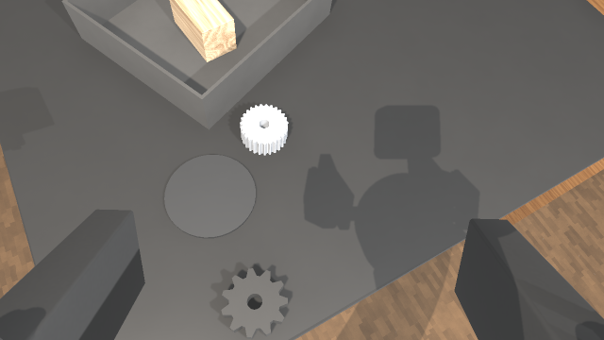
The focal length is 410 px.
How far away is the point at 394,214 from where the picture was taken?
1.449 ft

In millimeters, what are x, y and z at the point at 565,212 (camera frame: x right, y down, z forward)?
(786, 125, 1223)

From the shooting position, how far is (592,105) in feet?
1.752

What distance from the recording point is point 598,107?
533mm

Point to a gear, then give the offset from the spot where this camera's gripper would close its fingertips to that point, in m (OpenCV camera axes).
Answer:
(249, 292), offset (-0.047, 0.091, 0.275)

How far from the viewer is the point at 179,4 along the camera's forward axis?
48.4 centimetres

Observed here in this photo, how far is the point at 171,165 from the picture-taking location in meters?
0.447

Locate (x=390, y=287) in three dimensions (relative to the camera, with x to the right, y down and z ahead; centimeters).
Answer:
(23.2, 30.9, 108.0)

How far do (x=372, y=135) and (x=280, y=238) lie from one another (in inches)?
6.54

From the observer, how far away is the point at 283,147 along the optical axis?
468 mm

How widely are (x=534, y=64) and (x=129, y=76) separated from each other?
529mm

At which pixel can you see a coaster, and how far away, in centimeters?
(209,196), 43.0 centimeters

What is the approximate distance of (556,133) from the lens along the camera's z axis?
1.668 ft

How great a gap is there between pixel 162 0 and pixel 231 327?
0.432 metres

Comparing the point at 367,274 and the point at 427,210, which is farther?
the point at 427,210

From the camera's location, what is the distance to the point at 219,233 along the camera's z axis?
41.3cm

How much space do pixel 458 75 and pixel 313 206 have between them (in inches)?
10.70

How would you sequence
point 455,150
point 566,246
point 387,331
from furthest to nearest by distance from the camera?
point 566,246 > point 387,331 > point 455,150

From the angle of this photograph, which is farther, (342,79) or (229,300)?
(342,79)

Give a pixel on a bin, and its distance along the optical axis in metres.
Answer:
(184, 59), 0.510 metres

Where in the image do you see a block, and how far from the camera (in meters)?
(206, 26), 0.472 meters
